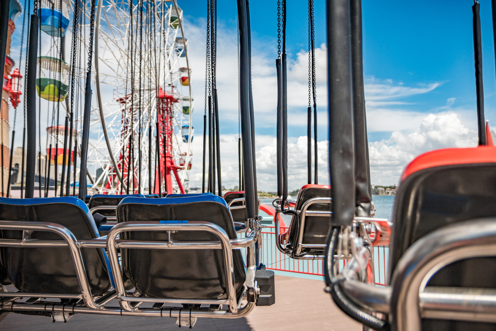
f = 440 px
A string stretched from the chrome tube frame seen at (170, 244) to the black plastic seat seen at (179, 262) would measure 12.8cm.
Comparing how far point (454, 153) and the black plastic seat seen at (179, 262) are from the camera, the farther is the black plastic seat seen at (179, 262).
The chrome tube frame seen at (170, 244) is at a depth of 140.3cm.
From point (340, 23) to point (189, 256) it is 90.7cm.
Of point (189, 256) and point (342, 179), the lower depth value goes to point (342, 179).
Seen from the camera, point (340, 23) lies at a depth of 97.0cm.
